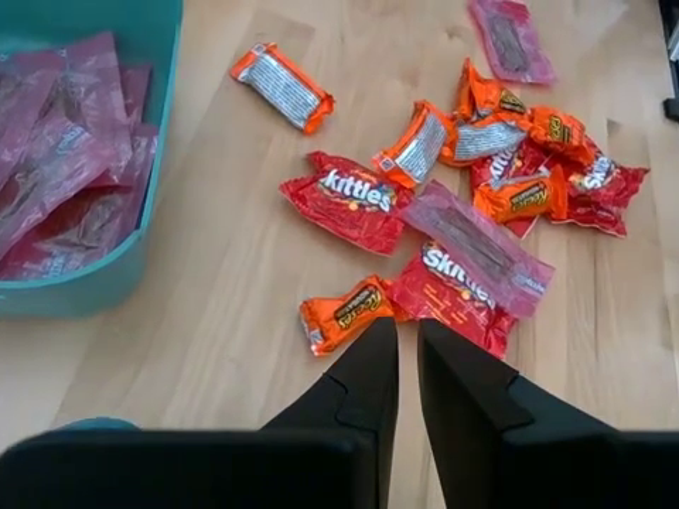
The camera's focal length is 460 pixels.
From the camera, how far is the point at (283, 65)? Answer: 12.8 in
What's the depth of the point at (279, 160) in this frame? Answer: 12.4 in
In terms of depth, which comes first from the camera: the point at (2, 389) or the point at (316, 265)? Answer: the point at (2, 389)
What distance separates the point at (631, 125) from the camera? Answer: 16.8 in
